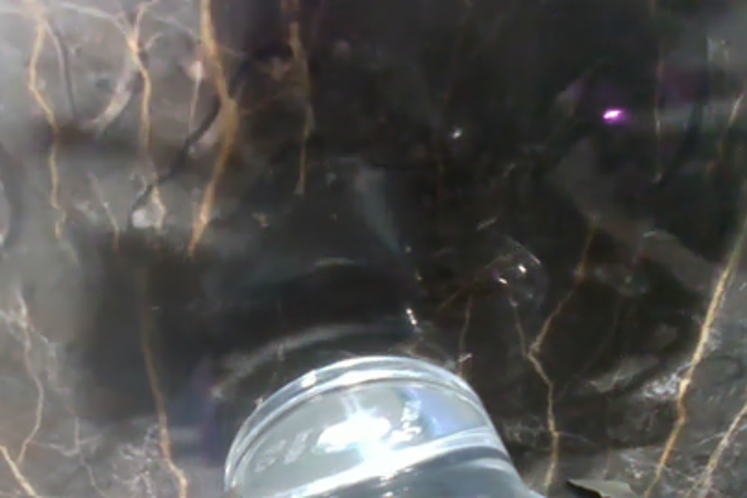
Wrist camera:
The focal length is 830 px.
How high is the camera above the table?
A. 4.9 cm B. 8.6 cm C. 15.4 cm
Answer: C.
